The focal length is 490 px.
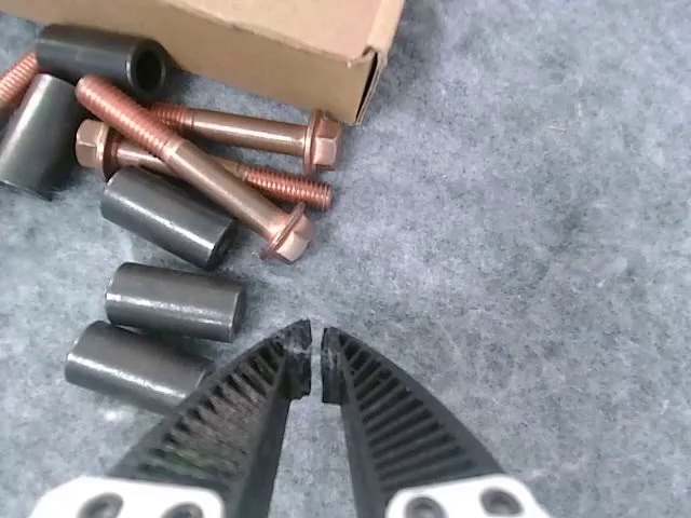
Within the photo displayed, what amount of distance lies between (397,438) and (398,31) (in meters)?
0.144

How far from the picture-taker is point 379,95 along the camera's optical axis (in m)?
0.171

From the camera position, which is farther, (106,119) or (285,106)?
(285,106)

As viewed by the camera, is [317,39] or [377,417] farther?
[317,39]

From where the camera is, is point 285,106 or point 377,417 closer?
point 377,417

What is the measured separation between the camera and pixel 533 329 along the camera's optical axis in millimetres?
157

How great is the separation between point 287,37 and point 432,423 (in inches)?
3.96

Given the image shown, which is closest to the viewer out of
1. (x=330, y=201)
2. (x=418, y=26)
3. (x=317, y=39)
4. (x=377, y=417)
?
(x=377, y=417)

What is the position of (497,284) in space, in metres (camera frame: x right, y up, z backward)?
(0.046, -0.008, -0.159)

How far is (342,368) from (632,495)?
0.104 m

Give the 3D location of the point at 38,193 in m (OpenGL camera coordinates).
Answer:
(-0.093, 0.019, -0.142)

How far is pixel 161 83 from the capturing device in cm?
15.4

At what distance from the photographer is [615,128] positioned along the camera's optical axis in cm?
17.3

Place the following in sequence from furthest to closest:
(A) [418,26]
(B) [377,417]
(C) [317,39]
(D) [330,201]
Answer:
(A) [418,26], (D) [330,201], (C) [317,39], (B) [377,417]

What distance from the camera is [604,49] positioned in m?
0.179

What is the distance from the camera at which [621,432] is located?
151mm

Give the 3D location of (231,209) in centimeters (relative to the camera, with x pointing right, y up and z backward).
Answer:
(-3.7, 1.5, -14.3)

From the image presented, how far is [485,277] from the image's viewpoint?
0.160 metres

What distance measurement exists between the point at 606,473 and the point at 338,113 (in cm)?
14.0

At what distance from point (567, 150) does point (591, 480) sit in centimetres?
10.7

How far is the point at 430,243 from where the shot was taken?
0.528 feet

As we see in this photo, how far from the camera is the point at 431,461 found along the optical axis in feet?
0.279
